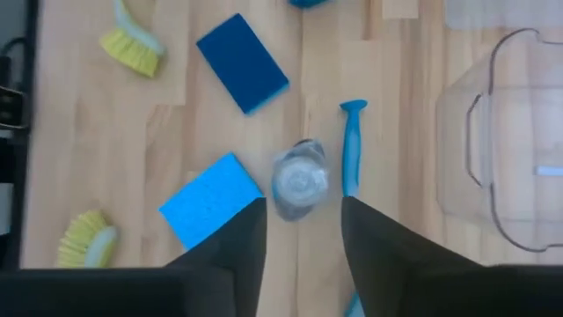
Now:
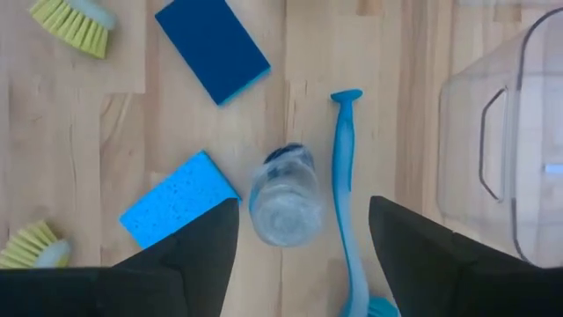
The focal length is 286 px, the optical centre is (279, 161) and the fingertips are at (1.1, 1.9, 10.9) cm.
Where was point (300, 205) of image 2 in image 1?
[312, 169]
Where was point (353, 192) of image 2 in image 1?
[360, 188]
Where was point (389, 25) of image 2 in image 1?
[389, 47]
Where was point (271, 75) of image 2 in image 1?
[289, 89]
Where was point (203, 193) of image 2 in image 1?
[230, 188]
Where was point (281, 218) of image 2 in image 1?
[296, 179]
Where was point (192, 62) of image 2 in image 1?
[225, 80]
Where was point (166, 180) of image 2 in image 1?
[199, 177]
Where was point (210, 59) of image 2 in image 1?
[240, 77]
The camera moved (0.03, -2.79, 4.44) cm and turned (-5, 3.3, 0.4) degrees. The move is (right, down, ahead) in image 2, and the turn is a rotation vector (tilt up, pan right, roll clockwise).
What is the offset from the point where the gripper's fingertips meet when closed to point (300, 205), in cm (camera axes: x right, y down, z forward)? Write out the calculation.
In image 1: (312, 169)
Lens distortion: small
Without the rotation = (312, 169) rotated by (5, -3.3, -0.4) degrees = (295, 144)
Shift in y = 144 - 205 = -61 px
Pixels from centre = 144 - 161 = -17 px
Depth = (focal length * move down - pixels from centre * move ahead) / shift = (286 * (-2.79) - (-17) * 4.44) / (-61) = (-797.94 - (-75.48)) / (-61) = -722.46 / (-61) = 11.8 cm
Right of the camera = (x - centre x) * depth / focal length = (300 - 279) * 11.8 / 286 = 0.9 cm
Down from the camera = (y - centre y) * depth / focal length = (205 - 161) * 11.8 / 286 = 1.8 cm
From the fingertips = (right, down, depth) - fingertips = (0.9, 1.8, 11.8) - (1.1, 1.9, 10.9) = (-0.2, -0.1, 0.9) cm
Between the fingers? maybe
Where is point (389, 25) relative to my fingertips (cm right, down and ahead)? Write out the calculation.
In image 1: (389, 47)
Lens distortion: small, but there's too little parallax to triangulate reliably
Depth ≈ 27.7 cm
Right of the camera = (x - centre x) * depth / focal length = (389 - 279) * 27.7 / 286 = 10.7 cm
Down from the camera = (y - centre y) * depth / focal length = (25 - 161) * 27.7 / 286 = -13.2 cm
From the fingertips = (right, down, depth) - fingertips = (10.7, -13.2, 27.7) - (1.1, 1.9, 10.9) = (9.6, -15.1, 16.8) cm
Between the fingers? no
